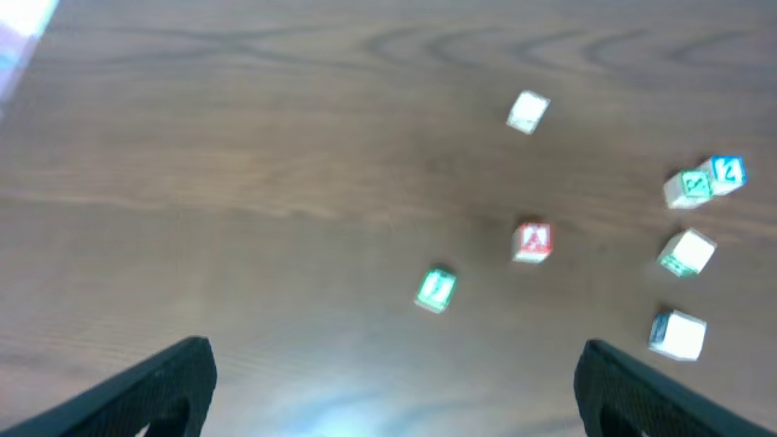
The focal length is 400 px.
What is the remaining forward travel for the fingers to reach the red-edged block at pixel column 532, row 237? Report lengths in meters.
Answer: 0.285 meters
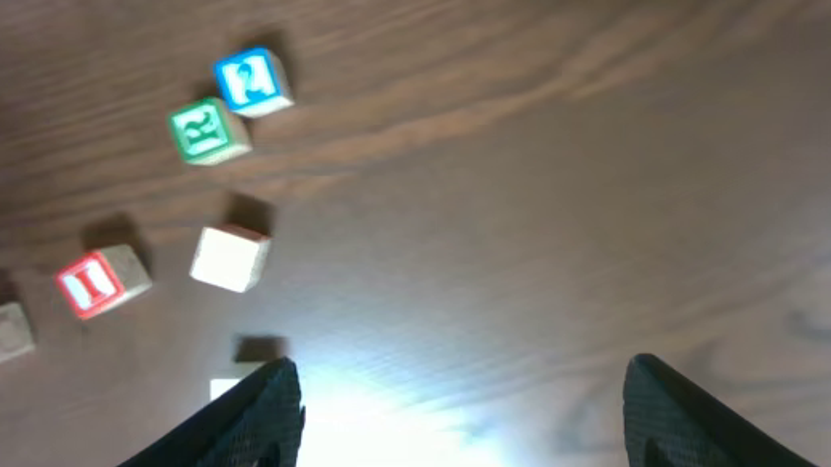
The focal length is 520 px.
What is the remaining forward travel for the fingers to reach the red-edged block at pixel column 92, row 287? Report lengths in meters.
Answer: 0.174 meters
